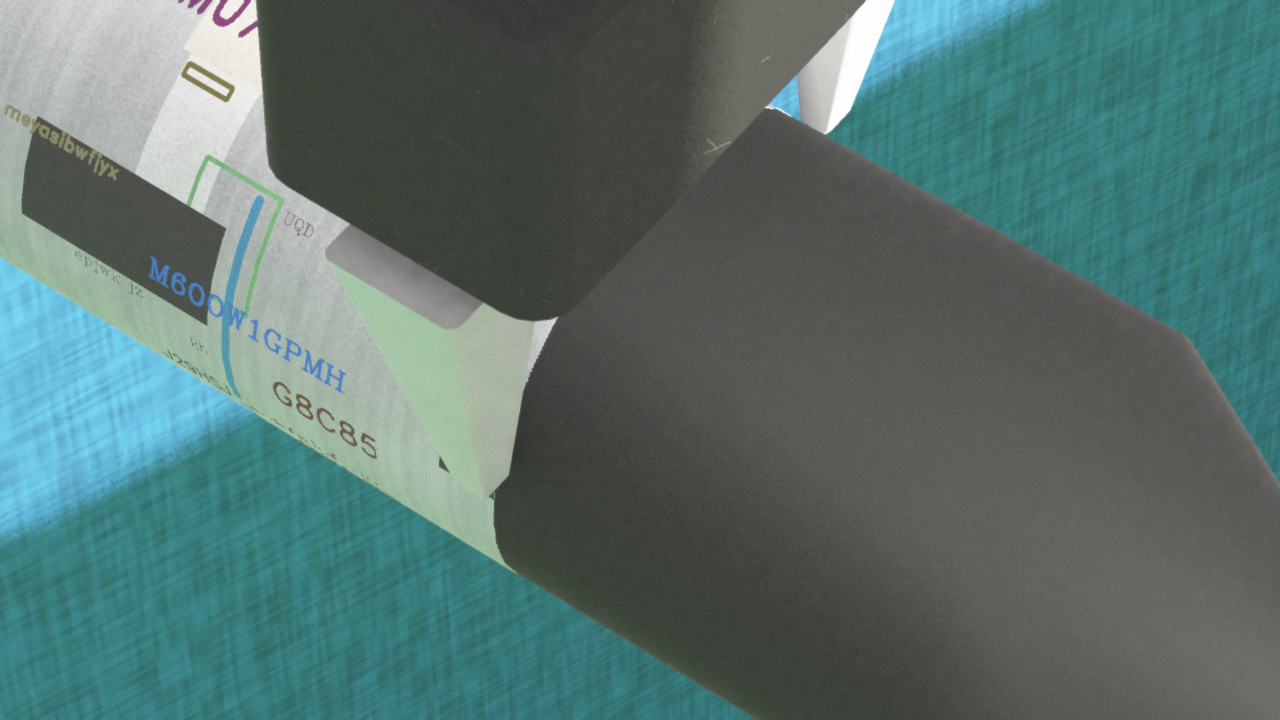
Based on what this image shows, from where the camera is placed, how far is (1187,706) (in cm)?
71.9

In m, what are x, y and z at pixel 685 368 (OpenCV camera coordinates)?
(0.007, 0.001, 0.732)

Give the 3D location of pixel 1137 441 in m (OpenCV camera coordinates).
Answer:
(0.076, 0.012, 0.722)

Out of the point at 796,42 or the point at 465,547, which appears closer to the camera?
the point at 796,42

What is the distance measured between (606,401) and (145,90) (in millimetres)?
96

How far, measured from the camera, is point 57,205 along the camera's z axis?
0.783 m

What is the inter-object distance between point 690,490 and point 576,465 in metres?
0.020

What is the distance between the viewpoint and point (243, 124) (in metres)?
0.763

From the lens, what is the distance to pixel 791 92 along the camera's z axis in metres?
1.421

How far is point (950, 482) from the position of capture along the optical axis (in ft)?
2.350

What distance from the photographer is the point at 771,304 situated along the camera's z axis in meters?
0.732

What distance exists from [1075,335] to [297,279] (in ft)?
0.414

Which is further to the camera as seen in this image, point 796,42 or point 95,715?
point 95,715

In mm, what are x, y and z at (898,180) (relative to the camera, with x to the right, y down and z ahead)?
(42, -29, 763)

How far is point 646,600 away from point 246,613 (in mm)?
693

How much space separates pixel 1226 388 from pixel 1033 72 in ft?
0.811

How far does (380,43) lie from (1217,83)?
3.114ft

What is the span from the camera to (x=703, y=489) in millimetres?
731

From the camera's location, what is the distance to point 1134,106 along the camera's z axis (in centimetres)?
154.0

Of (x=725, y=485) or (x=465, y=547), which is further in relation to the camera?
(x=465, y=547)

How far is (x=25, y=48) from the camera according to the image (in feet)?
2.554

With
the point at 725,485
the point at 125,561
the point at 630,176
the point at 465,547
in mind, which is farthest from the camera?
the point at 465,547

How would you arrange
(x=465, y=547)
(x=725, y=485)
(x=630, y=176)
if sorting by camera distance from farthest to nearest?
(x=465, y=547) > (x=725, y=485) > (x=630, y=176)
